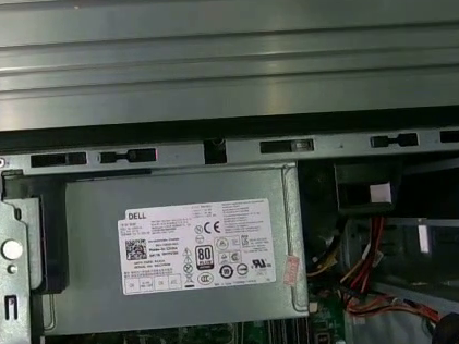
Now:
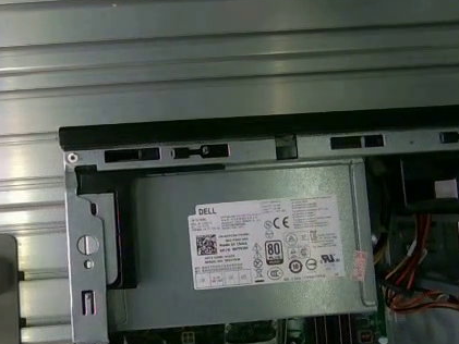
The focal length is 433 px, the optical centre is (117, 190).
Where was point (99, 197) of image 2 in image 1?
[24, 202]
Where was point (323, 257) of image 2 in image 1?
[254, 262]
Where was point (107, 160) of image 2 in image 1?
[33, 165]
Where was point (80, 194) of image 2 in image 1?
[4, 199]
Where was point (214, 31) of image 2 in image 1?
[175, 32]
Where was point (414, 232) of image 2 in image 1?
[369, 235]
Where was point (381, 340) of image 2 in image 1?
[338, 343]
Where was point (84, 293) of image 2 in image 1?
[7, 298]
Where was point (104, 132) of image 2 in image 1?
[30, 136]
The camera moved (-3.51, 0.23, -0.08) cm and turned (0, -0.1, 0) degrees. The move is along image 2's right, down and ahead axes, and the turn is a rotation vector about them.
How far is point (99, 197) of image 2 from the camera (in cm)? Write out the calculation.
Same point in image 1: (24, 202)
Lens distortion: small
Without the rotation = (24, 202) rotated by (0, 0.1, 0) degrees = (25, 202)
Shift in x = 25 − 99 = -74 px
Pixels from centre = 25 − 117 = -92 px
Depth = (focal length × move right − pixels from centre × move ahead) ÷ shift = (433 × (-3.51) − (-92) × (-0.08)) ÷ (-74) = (-1519.83 − 7.36) ÷ (-74) = -1527.19 ÷ (-74) = 20.6 cm
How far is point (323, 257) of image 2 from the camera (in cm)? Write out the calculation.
Same point in image 1: (254, 262)
Lens distortion: small
Without the rotation = (254, 262) rotated by (0, 0.1, 0) degrees = (255, 262)
Shift in x = 255 − 323 = -68 px
Pixels from centre = 255 − 117 = 138 px
Depth = (focal length × move right − pixels from centre × move ahead) ÷ shift = (433 × (-3.51) − 138 × (-0.08)) ÷ (-68) = (-1519.83 − (-11.04)) ÷ (-68) = -1508.79 ÷ (-68) = 22.2 cm
